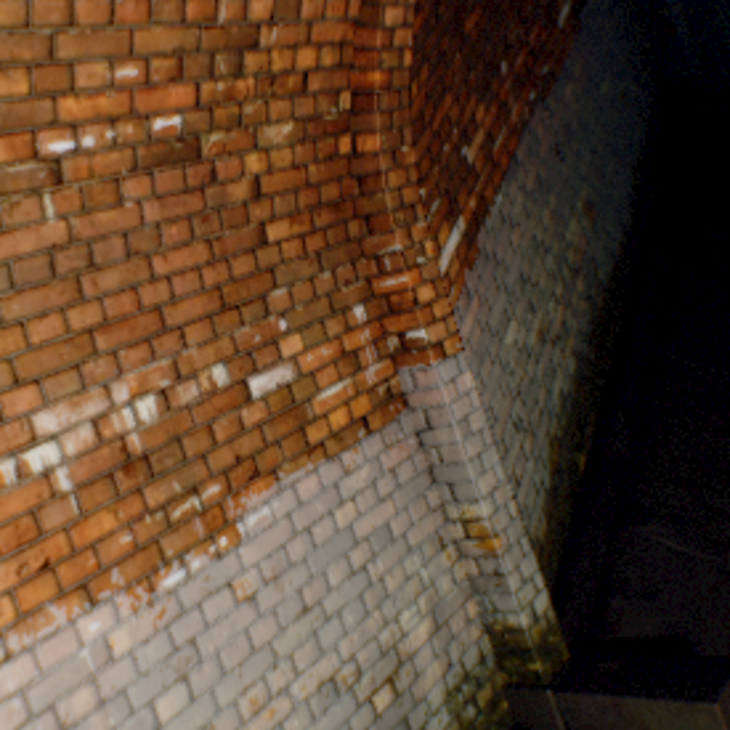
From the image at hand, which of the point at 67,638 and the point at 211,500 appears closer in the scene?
the point at 67,638

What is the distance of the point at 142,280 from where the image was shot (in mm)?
2855

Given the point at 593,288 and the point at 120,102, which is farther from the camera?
the point at 593,288

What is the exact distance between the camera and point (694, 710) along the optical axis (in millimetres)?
3660

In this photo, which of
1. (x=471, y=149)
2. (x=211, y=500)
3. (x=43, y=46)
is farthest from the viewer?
(x=471, y=149)

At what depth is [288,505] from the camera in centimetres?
332

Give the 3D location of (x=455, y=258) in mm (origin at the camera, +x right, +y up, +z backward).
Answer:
(436, 565, -4608)

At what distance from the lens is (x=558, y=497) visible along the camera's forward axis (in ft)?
16.3

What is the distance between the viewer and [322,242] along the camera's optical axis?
368cm

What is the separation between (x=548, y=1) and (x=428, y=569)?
424cm

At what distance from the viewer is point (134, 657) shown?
8.73ft

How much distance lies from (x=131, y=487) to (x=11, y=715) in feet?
2.55

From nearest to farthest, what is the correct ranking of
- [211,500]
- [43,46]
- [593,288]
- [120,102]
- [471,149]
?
1. [43,46]
2. [120,102]
3. [211,500]
4. [471,149]
5. [593,288]

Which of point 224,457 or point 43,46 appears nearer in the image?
point 43,46

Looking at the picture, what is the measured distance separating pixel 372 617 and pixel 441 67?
291 cm

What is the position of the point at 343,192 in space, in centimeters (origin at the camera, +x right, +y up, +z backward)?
(-12, 77, -379)

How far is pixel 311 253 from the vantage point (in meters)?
3.62

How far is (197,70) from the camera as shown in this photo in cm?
291

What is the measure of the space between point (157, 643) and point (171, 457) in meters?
0.62

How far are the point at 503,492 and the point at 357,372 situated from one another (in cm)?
93

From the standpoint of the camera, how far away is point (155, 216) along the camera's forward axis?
2886mm

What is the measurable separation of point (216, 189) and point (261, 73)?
48cm

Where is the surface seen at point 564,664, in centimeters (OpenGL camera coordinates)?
(89, -140, -421)
